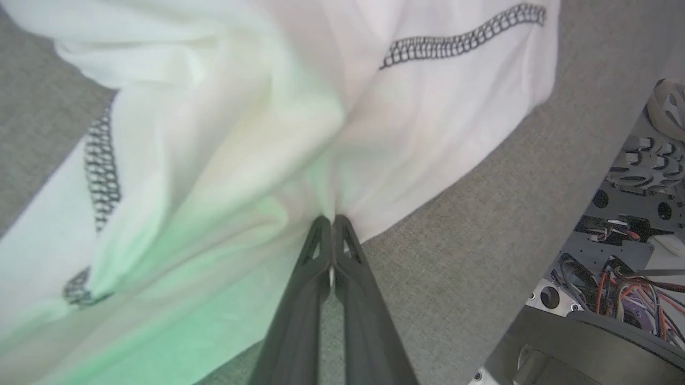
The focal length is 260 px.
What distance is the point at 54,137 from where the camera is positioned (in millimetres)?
78

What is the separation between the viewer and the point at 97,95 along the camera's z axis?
7.9cm

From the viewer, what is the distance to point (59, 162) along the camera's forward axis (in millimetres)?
78

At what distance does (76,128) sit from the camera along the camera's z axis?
7.9cm

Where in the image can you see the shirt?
(225,133)
